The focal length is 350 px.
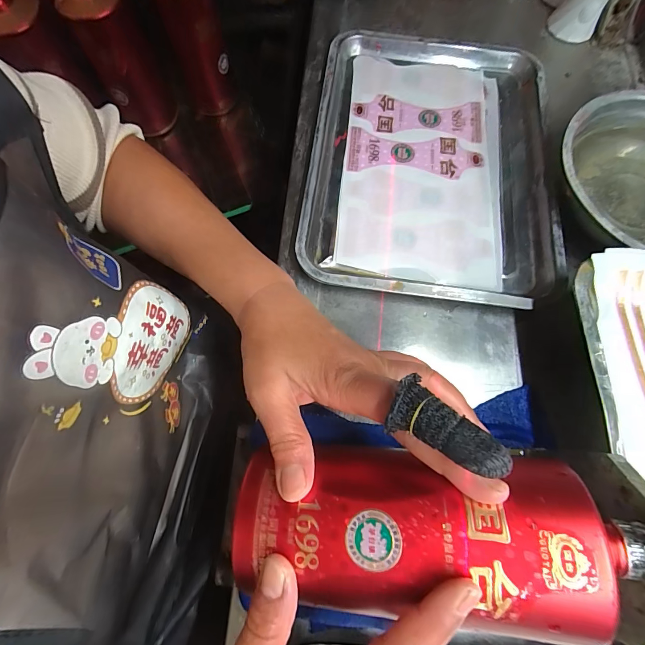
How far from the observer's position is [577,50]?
467 mm

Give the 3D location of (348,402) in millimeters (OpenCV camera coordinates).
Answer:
(14, 41, 182)

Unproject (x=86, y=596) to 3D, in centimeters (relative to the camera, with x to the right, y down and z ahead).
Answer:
(-11.5, 13.3, 17.0)

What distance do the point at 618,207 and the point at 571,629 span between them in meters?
0.391

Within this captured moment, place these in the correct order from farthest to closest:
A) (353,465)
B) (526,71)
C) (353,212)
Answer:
(526,71) > (353,212) > (353,465)

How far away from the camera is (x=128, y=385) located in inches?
9.03

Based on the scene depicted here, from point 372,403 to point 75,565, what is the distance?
16.3 cm

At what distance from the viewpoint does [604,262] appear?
0.281m

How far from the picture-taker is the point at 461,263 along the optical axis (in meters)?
0.344

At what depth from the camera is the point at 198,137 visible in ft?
2.128

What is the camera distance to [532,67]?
42.5 centimetres

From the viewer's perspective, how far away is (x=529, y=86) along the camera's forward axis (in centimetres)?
42.2

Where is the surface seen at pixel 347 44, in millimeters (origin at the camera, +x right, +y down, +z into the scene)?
(31, -344, 433)

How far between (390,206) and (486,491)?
11.62 inches

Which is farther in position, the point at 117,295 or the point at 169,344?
the point at 169,344

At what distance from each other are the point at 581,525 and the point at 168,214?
306 millimetres

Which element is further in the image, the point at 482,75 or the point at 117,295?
the point at 482,75

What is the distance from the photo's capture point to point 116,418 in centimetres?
22.2

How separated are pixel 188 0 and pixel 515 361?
1.916ft

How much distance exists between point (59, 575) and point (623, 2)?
0.794 meters

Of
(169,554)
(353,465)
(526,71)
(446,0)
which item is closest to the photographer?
(353,465)

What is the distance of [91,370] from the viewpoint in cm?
19.4

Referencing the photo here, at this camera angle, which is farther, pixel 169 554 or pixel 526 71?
pixel 526 71
